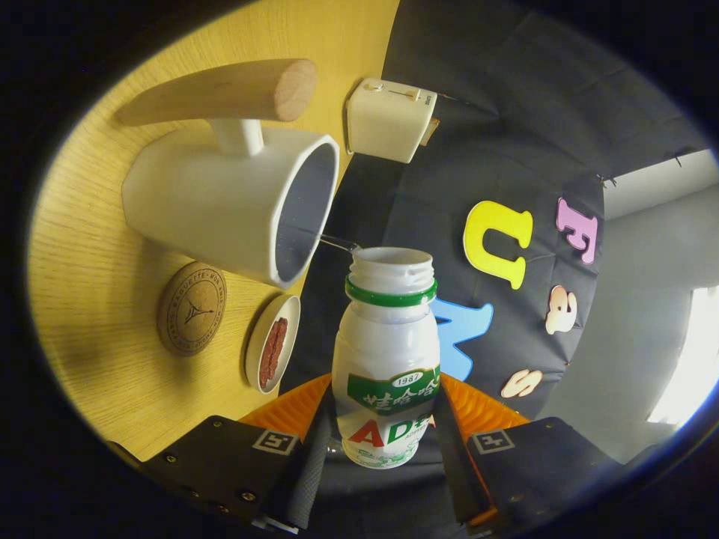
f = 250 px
Hey, which is nearer the camera, the white cup seen at (233, 202) or the small white bottle seen at (388, 359)?
=> white cup
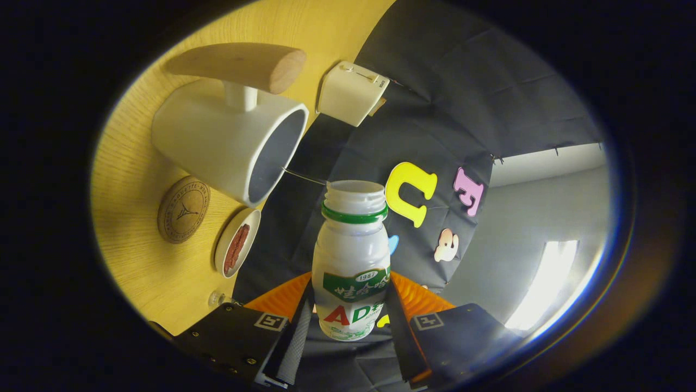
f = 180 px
Hey, which is nearer the camera, the white boxy appliance seen at (350, 92) or the small white bottle seen at (350, 261)?
=> small white bottle
